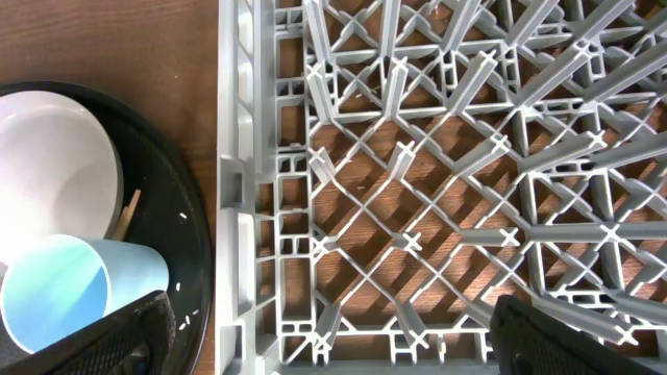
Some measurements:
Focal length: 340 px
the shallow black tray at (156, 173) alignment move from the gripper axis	left by 164mm, down by 48mm
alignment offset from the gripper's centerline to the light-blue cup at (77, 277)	left by 206mm, down by 109mm
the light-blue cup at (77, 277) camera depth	272mm
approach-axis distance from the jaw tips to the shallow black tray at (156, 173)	218mm
